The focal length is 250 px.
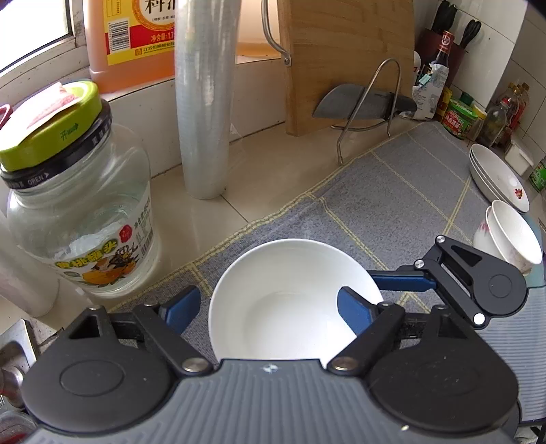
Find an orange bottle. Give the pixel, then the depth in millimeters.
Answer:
(133, 41), 148 millimeters

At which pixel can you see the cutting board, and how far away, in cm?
(345, 57), 23.5 cm

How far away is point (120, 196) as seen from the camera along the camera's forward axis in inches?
5.23

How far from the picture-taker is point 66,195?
0.10 m

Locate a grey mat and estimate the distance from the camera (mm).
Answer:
(403, 204), 294 mm

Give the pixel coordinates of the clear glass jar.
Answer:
[81,218]

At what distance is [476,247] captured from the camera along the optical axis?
0.834 feet

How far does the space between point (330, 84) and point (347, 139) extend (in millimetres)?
131

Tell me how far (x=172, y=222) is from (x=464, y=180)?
0.49m

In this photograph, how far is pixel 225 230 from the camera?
23.7 centimetres

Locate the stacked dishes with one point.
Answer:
[498,178]

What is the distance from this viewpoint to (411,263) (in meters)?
0.24

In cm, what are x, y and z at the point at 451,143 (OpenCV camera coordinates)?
(42.0, -20.1, 45.6)

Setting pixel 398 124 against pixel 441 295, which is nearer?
pixel 441 295

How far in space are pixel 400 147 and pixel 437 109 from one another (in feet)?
0.94

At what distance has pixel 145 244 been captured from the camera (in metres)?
0.18

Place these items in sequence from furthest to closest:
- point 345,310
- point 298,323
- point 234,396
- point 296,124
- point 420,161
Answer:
1. point 420,161
2. point 296,124
3. point 298,323
4. point 345,310
5. point 234,396

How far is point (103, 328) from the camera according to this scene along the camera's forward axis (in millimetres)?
73

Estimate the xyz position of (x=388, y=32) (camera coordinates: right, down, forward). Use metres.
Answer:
(0.180, -0.300, 0.270)

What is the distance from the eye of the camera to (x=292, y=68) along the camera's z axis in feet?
0.67

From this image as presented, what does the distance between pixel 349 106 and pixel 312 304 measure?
0.772ft

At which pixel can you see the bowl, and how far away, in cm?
[293,301], 18.9 cm

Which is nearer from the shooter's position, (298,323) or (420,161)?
(298,323)
